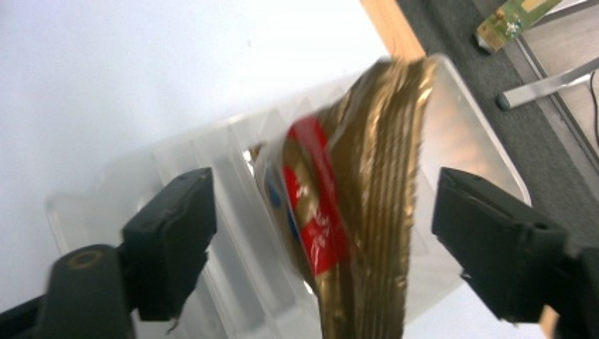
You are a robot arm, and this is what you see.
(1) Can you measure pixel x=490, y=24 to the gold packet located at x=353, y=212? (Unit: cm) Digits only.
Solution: 142
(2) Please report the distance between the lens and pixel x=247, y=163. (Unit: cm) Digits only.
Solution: 25
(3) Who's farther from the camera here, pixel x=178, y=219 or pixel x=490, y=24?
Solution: pixel x=490, y=24
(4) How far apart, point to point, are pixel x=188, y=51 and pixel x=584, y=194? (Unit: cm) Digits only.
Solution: 149
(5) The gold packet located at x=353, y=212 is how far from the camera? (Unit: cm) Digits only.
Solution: 6
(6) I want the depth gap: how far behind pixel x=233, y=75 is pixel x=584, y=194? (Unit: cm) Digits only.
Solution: 89
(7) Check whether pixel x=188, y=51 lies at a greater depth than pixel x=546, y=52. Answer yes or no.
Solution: no
